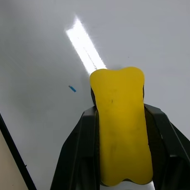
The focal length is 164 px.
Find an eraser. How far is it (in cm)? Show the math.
Position in the image: (120, 126)
Edge pixels: (116, 70), (126, 179)
Apparent size = √((126 − 116)² + (179 − 70)²) = 109 px
True size ≈ 5.8 cm
Depth = focal length × true size ÷ apparent size = 164 × 5.8 ÷ 109 = 8.7 cm
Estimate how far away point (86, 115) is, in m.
0.082
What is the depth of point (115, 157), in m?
0.077
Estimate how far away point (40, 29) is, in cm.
13.1
